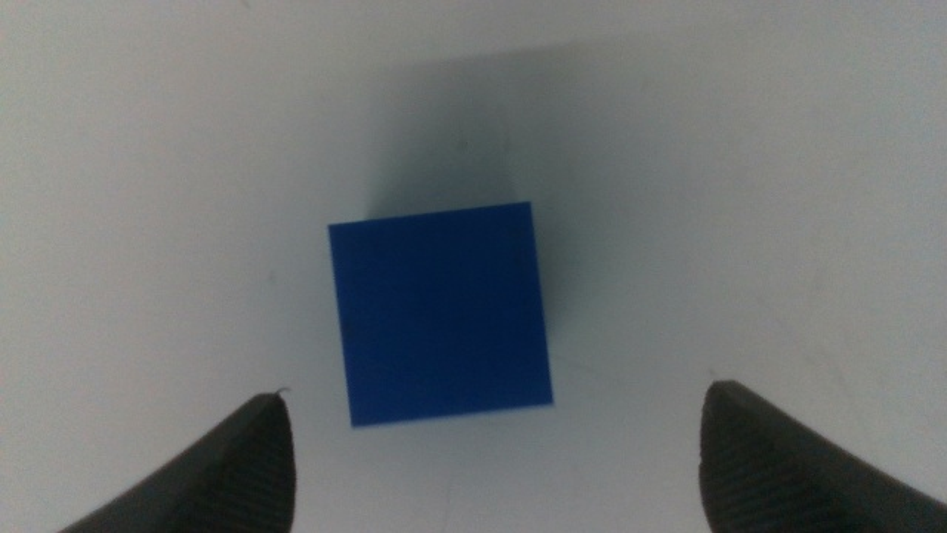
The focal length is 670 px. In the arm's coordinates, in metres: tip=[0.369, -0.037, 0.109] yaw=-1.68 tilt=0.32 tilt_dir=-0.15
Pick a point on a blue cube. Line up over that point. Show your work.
Blue cube: pixel (438, 268)
Where the gripper would land: (493, 374)
Gap right in the image ~ -0.012 m
Gap up in the image ~ 0.027 m
Image right, in the arm's axes = (cos(yaw), sin(yaw)) = (cos(-1.68), sin(-1.68)) = (-0.109, -0.994)
Image up, in the arm's axes = (-sin(yaw), cos(yaw)) = (0.994, -0.109)
Move = gap right * image right + gap up * image up = -0.012 * (-0.109, -0.994) + 0.027 * (0.994, -0.109) = (0.028, 0.009) m
Goal = tip + move = (0.369, -0.037) + (0.028, 0.009) = (0.397, -0.028) m
Distance to move = sqrt(0.028**2 + 0.009**2) = 0.029 m
Lined up before the move (within 0.02 m)? 0.029 >= 0.02, so no
